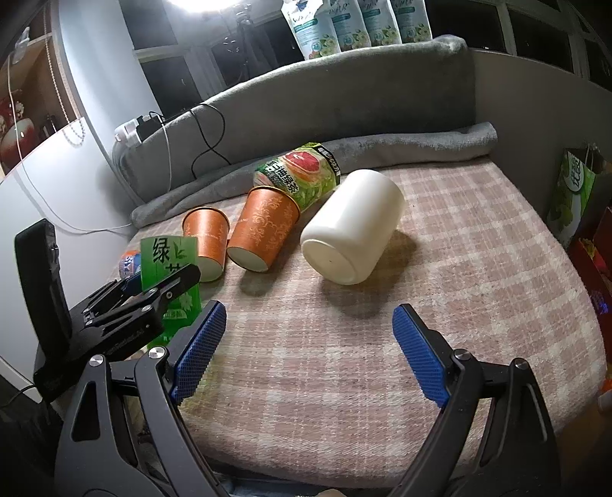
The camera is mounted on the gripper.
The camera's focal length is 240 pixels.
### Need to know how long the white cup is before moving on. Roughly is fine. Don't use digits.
eleven centimetres

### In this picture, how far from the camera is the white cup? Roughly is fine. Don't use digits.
seventeen centimetres

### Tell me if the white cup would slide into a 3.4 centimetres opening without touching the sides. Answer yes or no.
no

